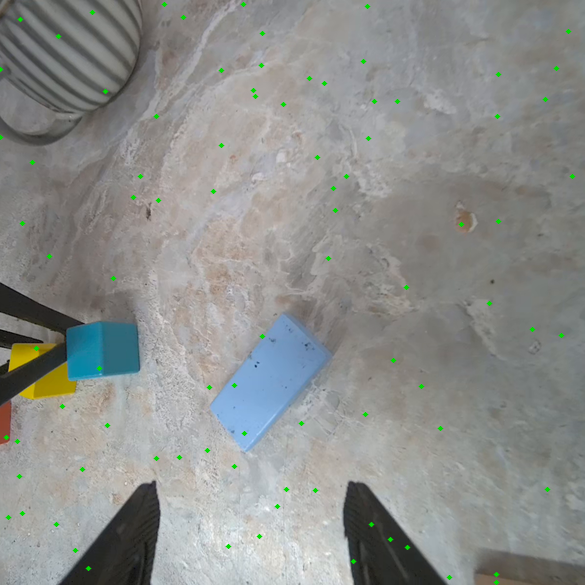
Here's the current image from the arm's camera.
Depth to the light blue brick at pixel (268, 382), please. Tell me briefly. From the lens, the light blue brick at pixel (268, 382) is about 6.2in away.
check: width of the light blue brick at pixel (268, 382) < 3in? yes
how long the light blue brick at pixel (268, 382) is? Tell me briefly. The object referred to as the light blue brick at pixel (268, 382) is roughly 2.4in long.
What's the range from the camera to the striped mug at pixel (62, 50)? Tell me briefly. The depth of the striped mug at pixel (62, 50) is 7.3in.
